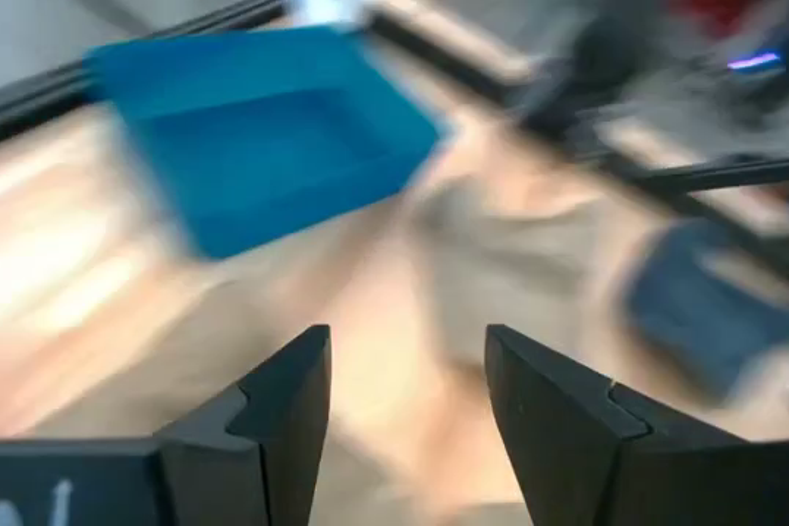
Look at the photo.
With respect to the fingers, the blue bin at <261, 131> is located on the left.
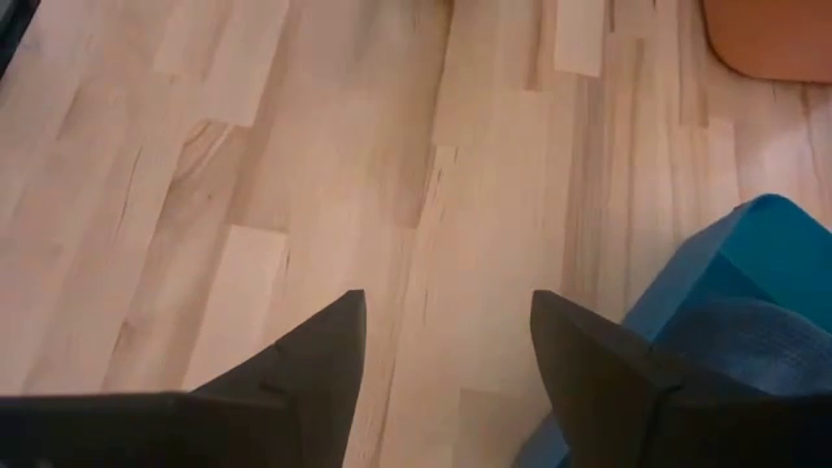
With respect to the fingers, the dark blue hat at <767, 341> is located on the right.
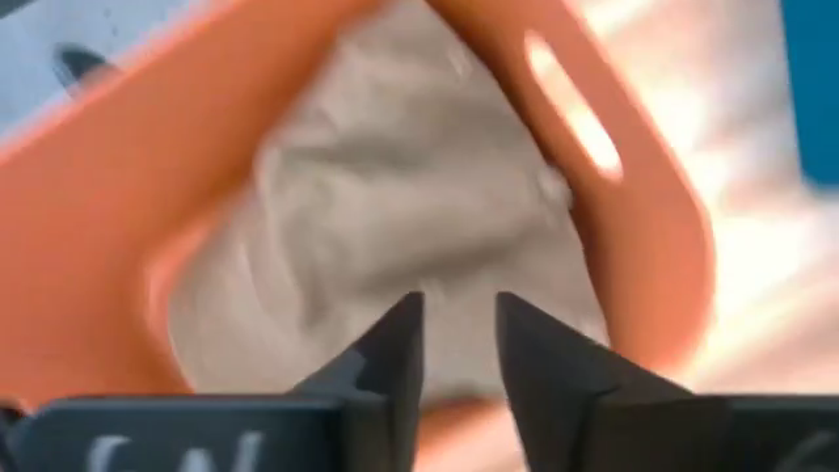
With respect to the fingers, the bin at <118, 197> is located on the left.
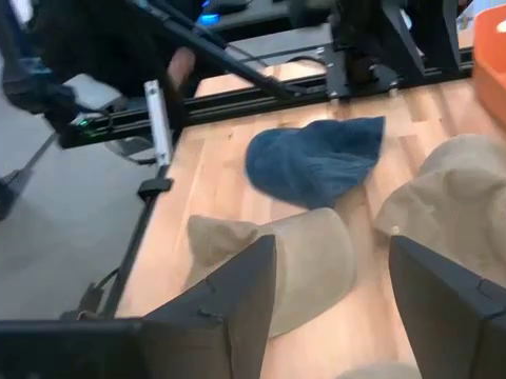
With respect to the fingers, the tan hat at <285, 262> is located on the left.
